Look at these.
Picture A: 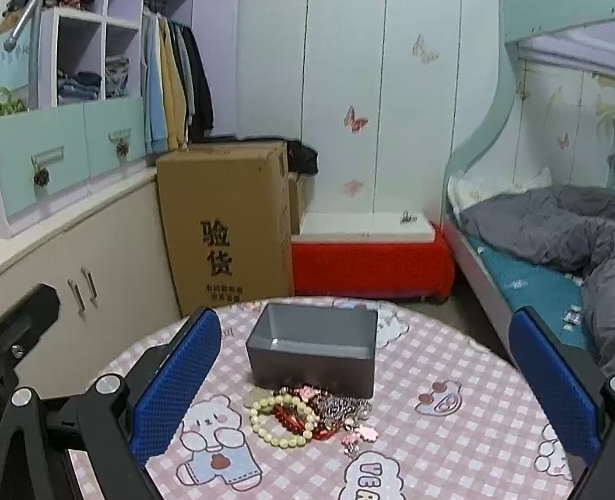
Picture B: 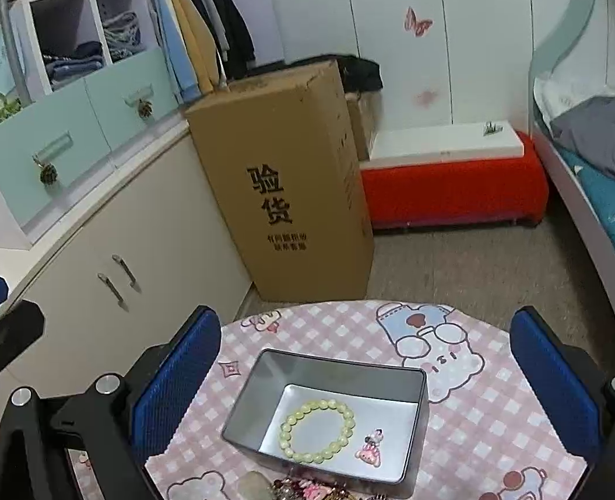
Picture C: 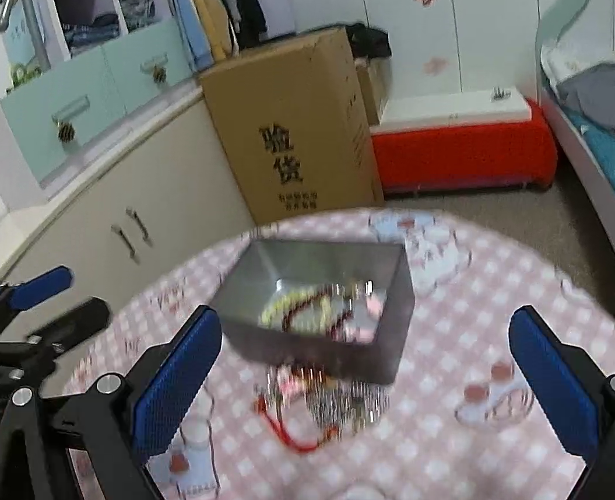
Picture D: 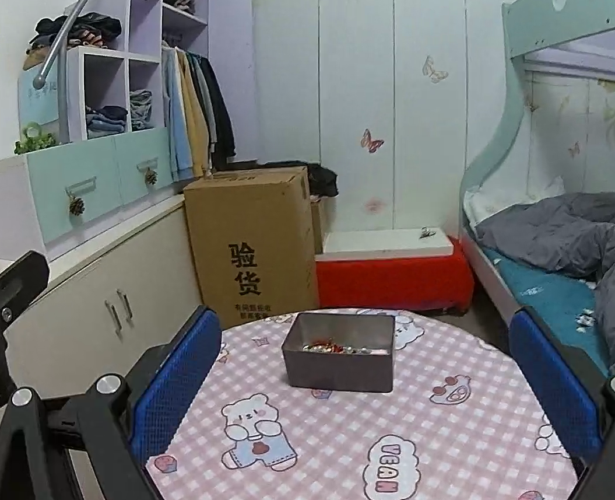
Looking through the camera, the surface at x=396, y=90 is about 170 centimeters away.
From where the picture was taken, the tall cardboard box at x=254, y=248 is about 135 centimeters away.
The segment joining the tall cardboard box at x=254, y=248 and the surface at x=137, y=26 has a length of 109 centimeters.
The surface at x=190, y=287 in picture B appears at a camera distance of 112 centimeters.
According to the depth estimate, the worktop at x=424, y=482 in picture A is 28 centimeters from the camera.
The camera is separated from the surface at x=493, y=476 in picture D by 29 centimeters.
